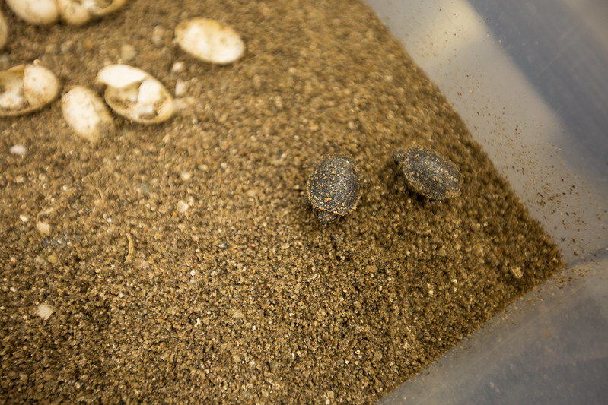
- what depth is the baby turtle at pixel <334, 188> at
[A] 0.191m
[B] 0.275m
- [A] 0.191m
- what depth is the turtle shell at pixel <429, 172> at
[A] 0.197m
[B] 0.075m
[C] 0.121m
- [A] 0.197m
- what depth is the white shell fragment at pixel <135, 94> at
[A] 0.084m
[B] 0.053m
[C] 0.212m
[D] 0.133m
- [C] 0.212m
- what depth is the spot at <163, 155> at
[A] 0.085m
[B] 0.346m
[C] 0.135m
[D] 0.216m
- [D] 0.216m
- what depth is the spot at <496, 305> at
[A] 0.054m
[B] 0.085m
[C] 0.136m
[D] 0.217m
- [D] 0.217m
- what depth is the spot at <52, 169> at
[A] 0.213m
[B] 0.606m
[C] 0.359m
- [A] 0.213m
